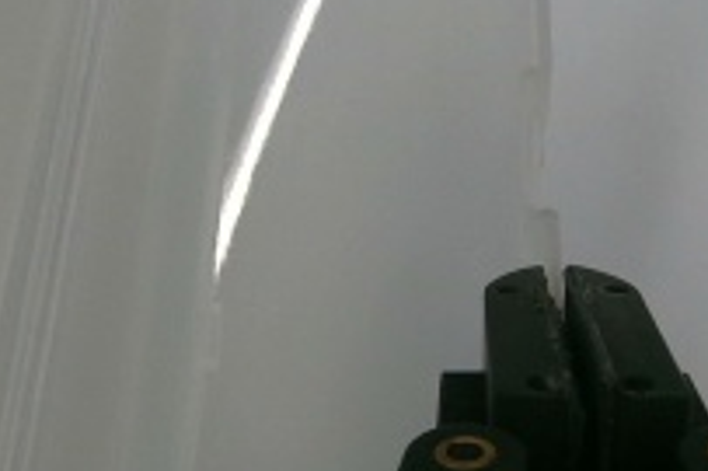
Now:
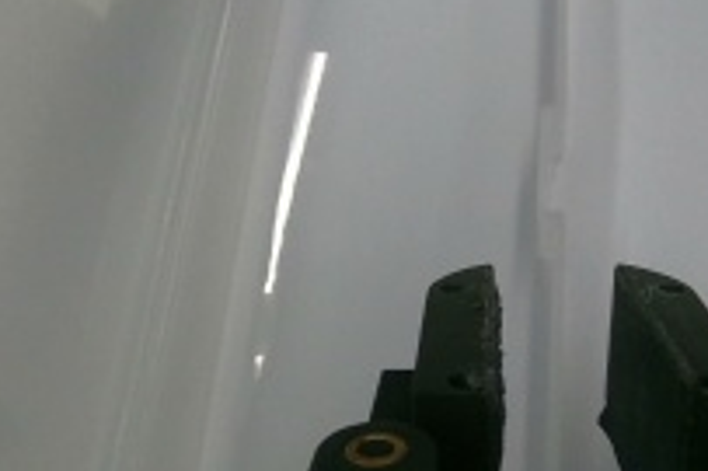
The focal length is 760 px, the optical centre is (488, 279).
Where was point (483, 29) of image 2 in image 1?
out of view
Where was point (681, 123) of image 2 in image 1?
out of view
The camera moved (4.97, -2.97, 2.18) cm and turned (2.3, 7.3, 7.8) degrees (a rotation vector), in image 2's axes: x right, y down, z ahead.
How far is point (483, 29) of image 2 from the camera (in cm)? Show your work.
In image 1: out of view, so can't triangulate
Estimated depth ≈ 17.7 cm
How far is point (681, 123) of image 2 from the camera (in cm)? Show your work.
In image 1: out of view, so can't triangulate
Estimated depth ≈ 16.2 cm
